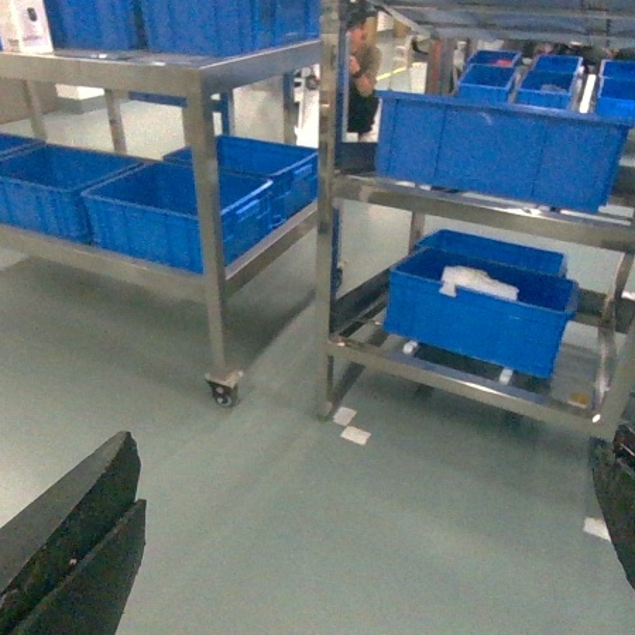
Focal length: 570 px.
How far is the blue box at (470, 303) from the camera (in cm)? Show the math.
True size ~ 40.6 cm
Endpoints: (389, 280), (563, 331)
Size in pixels = sqrt((563 - 389)**2 + (331 - 280)**2) = 181 px
Distance = focal length * true size / size in pixels = 570 * 40.6 / 181 = 127.9 cm
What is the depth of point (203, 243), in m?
1.337
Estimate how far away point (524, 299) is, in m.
1.563
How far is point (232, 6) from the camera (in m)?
1.334
